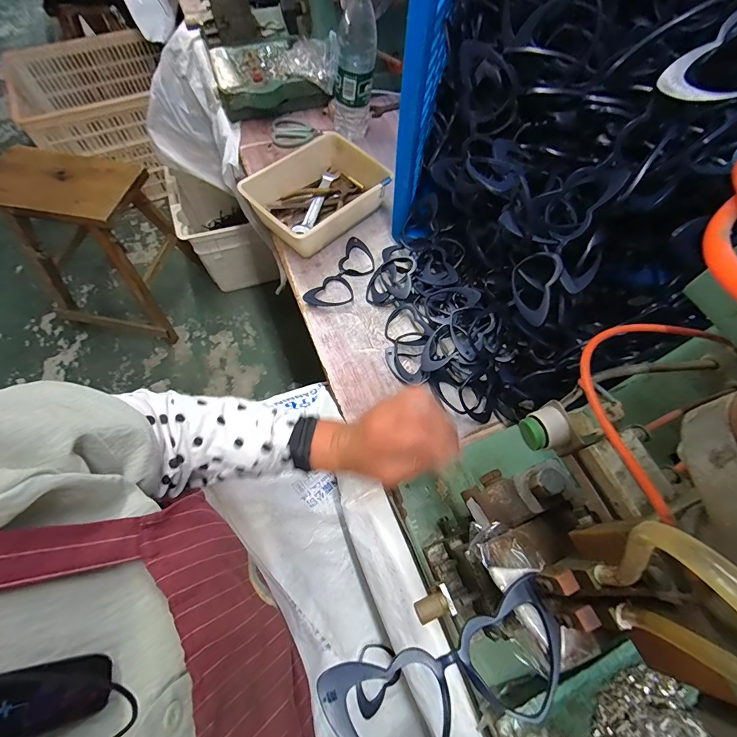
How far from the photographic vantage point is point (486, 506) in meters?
0.269

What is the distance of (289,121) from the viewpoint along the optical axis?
2.409 feet

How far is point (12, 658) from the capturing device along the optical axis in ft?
0.526

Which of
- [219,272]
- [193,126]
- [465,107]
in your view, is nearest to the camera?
[465,107]

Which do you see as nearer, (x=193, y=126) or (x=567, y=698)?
(x=567, y=698)

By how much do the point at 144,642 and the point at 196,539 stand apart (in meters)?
0.062

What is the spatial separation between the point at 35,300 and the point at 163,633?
1707 millimetres

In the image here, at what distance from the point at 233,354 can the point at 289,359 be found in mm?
207

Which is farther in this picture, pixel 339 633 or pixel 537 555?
pixel 339 633

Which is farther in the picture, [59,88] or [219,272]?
[59,88]

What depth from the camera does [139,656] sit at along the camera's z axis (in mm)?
202

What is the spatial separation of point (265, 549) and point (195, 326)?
1.104 metres

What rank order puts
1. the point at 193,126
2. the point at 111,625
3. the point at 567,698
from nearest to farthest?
the point at 111,625, the point at 567,698, the point at 193,126

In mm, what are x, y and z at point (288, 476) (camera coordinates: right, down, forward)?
(-109, 147, 504)

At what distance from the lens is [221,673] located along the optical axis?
0.227 metres

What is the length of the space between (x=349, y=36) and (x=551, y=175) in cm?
44.0

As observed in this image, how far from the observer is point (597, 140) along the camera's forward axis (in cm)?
36.4

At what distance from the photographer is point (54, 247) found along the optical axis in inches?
49.90

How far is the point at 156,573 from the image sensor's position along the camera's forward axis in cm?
22.2

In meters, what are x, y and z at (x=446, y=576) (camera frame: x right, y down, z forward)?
(0.073, 0.195, 0.346)

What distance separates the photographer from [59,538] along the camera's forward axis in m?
0.189

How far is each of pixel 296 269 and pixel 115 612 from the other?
47.8 centimetres

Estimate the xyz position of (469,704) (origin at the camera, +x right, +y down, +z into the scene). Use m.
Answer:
(0.095, 0.318, 0.349)
